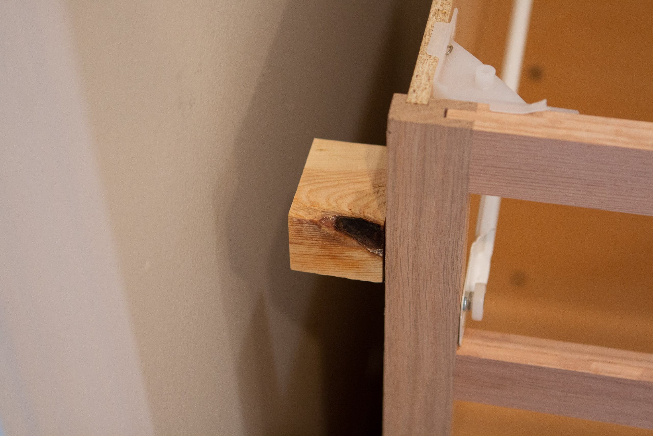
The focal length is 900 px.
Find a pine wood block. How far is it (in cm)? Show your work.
Position in the image: (340, 211)
Endpoints: (335, 275), (345, 143)
Apparent span = sqrt((345 - 335)**2 + (275 - 143)**2) = 132 px
Actual span ~ 6.0 cm
Distance from the camera = focal length * actual span / apparent span = 900 * 6.0 / 132 = 40.9 cm
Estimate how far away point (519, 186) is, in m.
0.36
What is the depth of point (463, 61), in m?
0.42
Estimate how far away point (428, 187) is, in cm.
36.6
